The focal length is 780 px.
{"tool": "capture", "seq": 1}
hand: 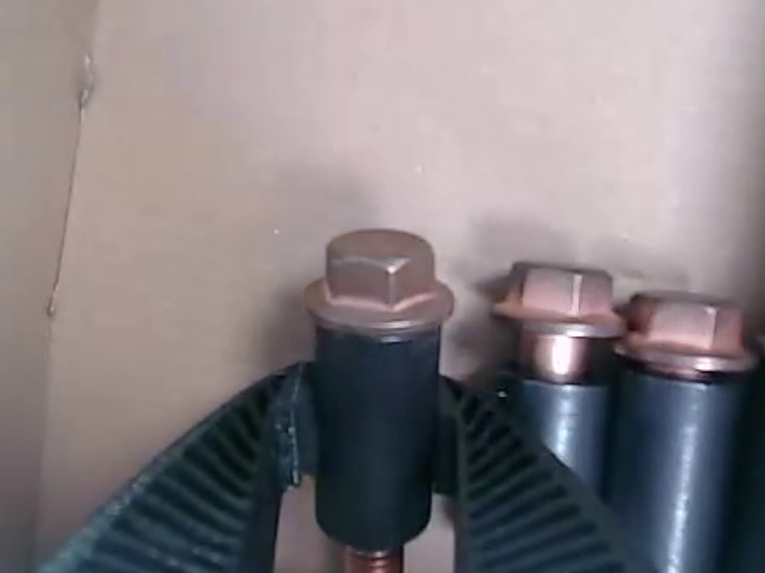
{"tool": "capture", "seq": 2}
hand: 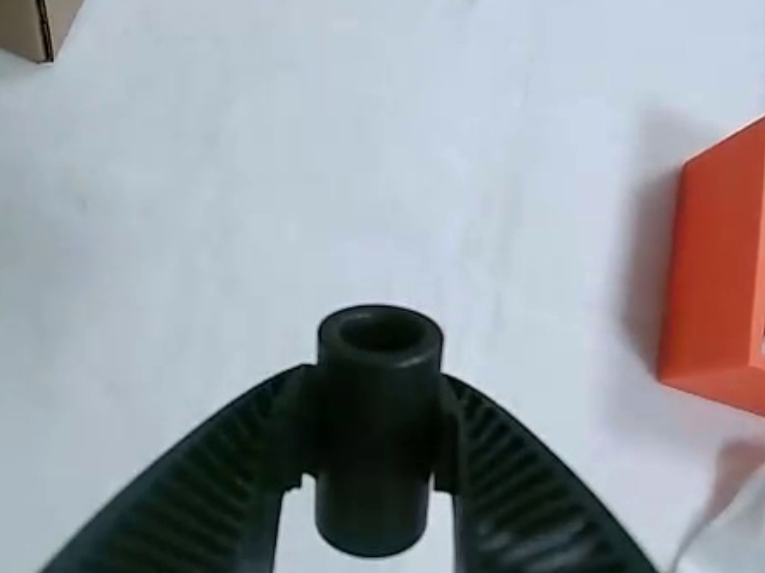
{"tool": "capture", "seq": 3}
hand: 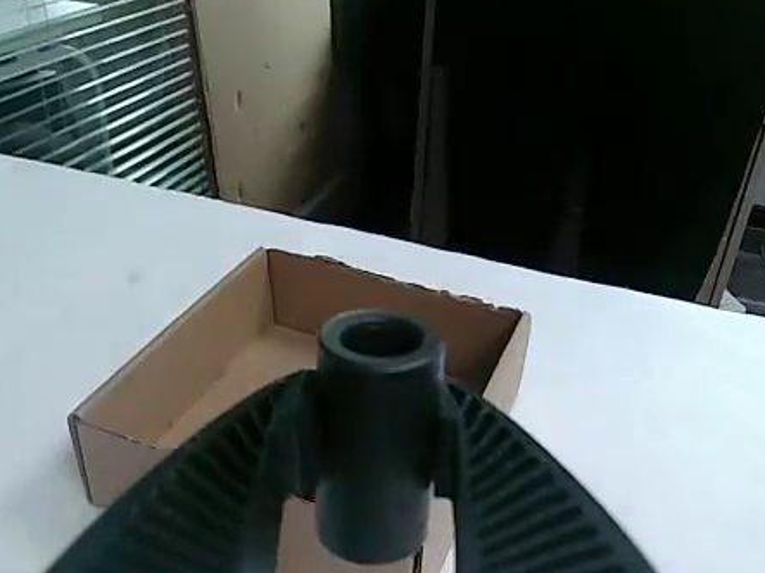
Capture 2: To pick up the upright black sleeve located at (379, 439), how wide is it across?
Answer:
2.1cm
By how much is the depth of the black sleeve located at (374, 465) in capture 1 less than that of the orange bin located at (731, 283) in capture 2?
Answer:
16.3cm
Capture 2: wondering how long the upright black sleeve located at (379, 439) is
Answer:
4.2cm
